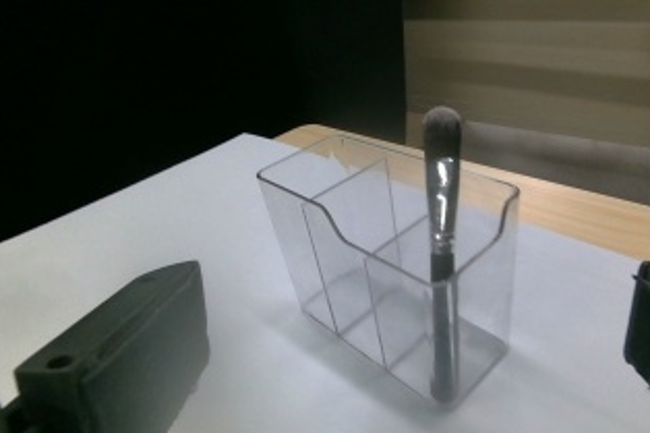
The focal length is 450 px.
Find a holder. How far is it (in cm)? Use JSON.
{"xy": [344, 189], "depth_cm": 23.3}
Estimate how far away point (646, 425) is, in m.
0.202
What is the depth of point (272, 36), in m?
0.923
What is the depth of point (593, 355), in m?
0.237
